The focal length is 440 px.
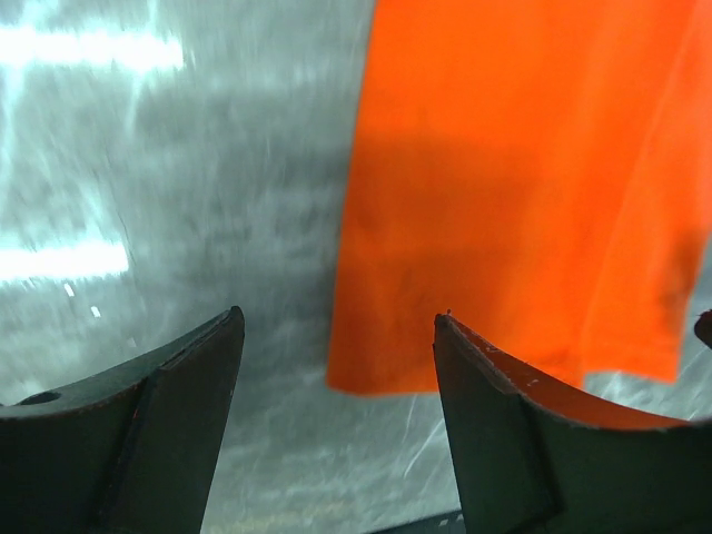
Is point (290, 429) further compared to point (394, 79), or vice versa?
point (290, 429)

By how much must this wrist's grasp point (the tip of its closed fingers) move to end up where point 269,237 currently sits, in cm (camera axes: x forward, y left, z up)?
(0.7, 2.4, 2.9)

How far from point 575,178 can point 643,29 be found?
2.55 inches

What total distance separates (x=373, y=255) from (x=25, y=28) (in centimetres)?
12.6

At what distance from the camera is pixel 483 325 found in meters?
0.20

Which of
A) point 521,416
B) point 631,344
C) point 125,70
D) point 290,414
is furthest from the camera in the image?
point 631,344

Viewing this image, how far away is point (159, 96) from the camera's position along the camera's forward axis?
0.13 m

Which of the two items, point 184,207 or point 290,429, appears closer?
point 184,207

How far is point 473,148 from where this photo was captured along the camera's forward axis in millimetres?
171

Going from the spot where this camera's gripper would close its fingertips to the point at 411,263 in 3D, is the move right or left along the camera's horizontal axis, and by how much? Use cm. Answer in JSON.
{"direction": "right", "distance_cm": 2.9}

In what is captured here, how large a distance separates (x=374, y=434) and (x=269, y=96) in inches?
5.79

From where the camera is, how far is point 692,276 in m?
0.23

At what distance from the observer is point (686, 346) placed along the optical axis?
24.8 cm

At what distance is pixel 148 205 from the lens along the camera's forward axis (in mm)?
141

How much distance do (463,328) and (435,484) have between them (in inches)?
5.06

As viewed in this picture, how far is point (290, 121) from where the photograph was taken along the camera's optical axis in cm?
14.7

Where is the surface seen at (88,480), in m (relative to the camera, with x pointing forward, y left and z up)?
(0.066, 0.041, -0.032)

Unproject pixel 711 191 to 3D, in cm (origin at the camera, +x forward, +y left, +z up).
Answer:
(21.5, -17.9, 3.9)

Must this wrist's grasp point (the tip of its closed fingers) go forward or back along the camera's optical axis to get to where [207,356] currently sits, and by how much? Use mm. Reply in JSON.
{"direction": "back", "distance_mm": 34}

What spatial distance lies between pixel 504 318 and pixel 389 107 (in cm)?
10.3

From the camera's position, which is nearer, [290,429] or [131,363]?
[131,363]

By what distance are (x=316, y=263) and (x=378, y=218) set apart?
0.096 feet

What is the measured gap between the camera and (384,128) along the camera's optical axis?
15.8 cm

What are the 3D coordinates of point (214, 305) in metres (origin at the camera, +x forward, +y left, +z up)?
(0.157, 0.051, -0.013)

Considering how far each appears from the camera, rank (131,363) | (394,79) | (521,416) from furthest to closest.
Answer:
(394,79) → (131,363) → (521,416)

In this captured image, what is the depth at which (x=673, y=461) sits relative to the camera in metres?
0.04

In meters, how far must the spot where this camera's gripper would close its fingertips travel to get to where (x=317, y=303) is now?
0.02
